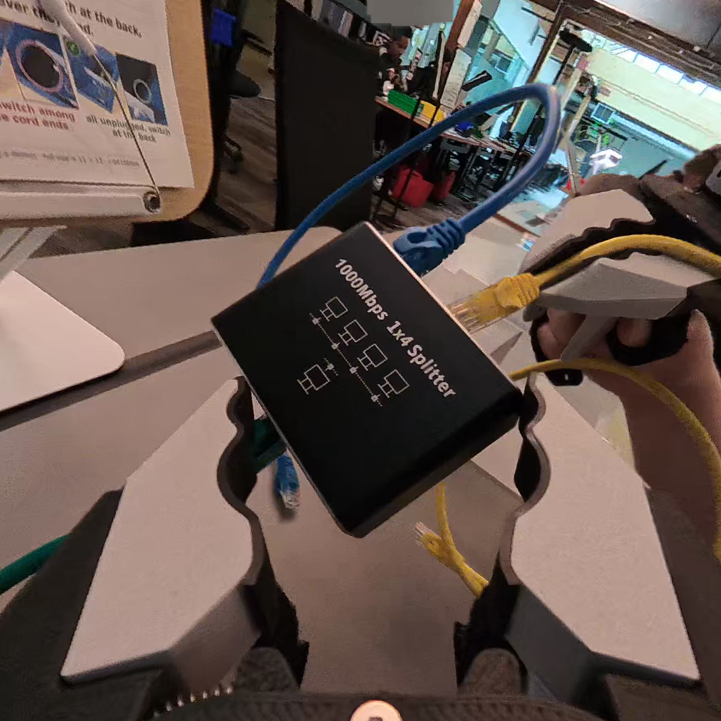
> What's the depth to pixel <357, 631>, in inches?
Depth: 10.0 inches.
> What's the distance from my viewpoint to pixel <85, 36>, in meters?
Looks like 0.270 meters.
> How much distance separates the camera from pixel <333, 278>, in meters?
Its depth is about 0.145 meters.
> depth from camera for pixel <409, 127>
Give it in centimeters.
Depth: 398.3 centimeters.
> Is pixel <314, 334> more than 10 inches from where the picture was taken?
No.
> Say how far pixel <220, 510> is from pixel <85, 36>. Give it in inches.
About 11.5 inches, straight-line.
